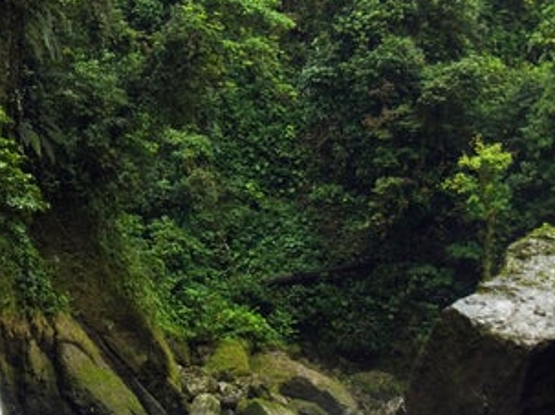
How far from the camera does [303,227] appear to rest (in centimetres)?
4129

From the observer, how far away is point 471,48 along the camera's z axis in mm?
40185

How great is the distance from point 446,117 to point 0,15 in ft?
47.0

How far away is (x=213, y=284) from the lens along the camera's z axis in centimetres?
3789

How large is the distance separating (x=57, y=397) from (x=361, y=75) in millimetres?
16259

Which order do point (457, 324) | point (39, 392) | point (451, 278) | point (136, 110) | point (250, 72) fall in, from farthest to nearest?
point (250, 72) > point (451, 278) > point (136, 110) > point (39, 392) > point (457, 324)

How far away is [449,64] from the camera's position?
123ft

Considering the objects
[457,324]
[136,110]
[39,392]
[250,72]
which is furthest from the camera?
[250,72]

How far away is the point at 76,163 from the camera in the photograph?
29.4m

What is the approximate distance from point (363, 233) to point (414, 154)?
10.2 feet

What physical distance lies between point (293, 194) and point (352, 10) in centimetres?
637

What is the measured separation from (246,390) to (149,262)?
17.0 ft

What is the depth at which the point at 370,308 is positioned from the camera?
3857 cm

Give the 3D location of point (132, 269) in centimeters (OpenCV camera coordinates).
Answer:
(-348, 150, 3071)

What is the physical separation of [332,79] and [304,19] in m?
8.58

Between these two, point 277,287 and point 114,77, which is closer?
point 114,77

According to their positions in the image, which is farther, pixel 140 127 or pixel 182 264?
pixel 182 264

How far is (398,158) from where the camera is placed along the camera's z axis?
38.0 m

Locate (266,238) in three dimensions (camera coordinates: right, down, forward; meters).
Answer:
(-0.36, 0.99, 40.89)

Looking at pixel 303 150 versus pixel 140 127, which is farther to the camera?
pixel 303 150

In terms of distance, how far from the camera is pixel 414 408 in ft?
73.6

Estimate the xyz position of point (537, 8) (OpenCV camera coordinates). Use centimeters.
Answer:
(777, -598, 3924)

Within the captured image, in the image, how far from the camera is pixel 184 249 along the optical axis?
3841cm
